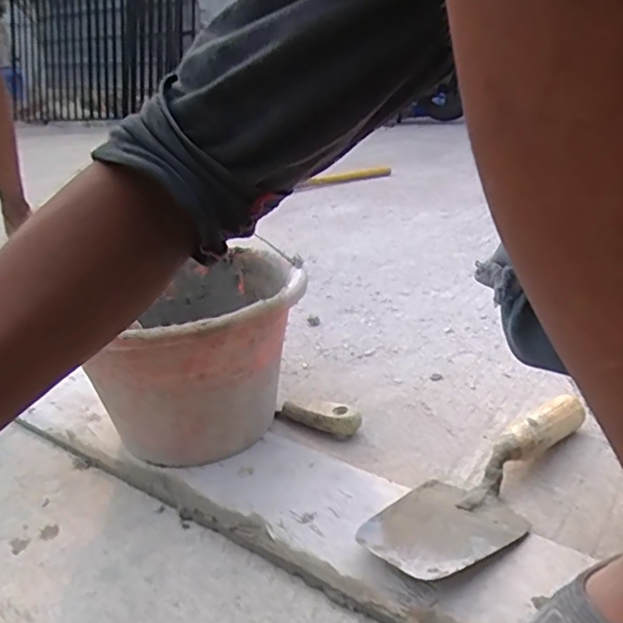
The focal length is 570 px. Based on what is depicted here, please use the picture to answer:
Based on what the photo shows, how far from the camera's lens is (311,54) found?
0.25 m

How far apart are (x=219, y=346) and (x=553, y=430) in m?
0.31

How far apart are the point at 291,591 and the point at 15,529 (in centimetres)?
25.2

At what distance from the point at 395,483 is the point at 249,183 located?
318mm

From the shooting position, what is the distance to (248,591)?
0.41 m

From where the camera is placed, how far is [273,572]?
1.402 feet

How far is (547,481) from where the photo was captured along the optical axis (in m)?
0.50

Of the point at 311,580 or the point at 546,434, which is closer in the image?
the point at 311,580

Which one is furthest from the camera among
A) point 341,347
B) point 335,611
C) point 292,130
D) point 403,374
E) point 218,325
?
point 341,347

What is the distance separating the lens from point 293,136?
27.8 centimetres

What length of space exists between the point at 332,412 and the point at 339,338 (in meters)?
0.22

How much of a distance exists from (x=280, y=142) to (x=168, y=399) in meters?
0.29

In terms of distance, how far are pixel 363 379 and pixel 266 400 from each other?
16.0 cm

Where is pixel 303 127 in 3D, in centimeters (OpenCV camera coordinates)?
(-0.4, -8.9, 27.4)

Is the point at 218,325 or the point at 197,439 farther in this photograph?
the point at 197,439

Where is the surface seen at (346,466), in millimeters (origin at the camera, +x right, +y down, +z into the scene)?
(33, 143, 527)

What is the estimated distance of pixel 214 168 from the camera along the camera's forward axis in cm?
28.9

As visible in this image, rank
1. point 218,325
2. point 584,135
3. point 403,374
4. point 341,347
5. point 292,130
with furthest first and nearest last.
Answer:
point 341,347 > point 403,374 > point 218,325 > point 292,130 > point 584,135

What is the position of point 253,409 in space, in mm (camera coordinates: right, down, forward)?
(-55, 93, 539)

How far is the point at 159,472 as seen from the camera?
0.53 meters

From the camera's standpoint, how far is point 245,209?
1.014ft

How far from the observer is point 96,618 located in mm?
401

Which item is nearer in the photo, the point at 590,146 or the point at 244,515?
the point at 590,146
